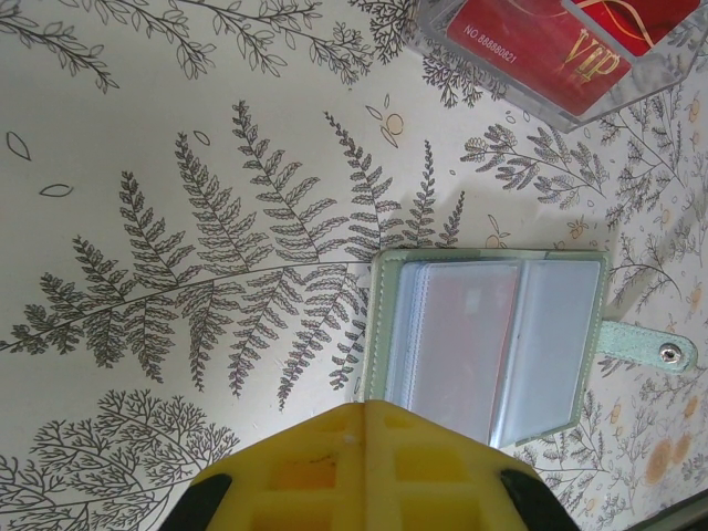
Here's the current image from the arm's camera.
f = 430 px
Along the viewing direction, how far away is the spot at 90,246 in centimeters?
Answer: 11.3cm
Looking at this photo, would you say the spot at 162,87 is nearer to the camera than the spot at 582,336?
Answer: yes
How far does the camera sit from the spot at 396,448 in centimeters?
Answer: 7.1cm
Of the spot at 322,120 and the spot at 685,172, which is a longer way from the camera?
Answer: the spot at 685,172
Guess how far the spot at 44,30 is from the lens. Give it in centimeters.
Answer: 10.1cm
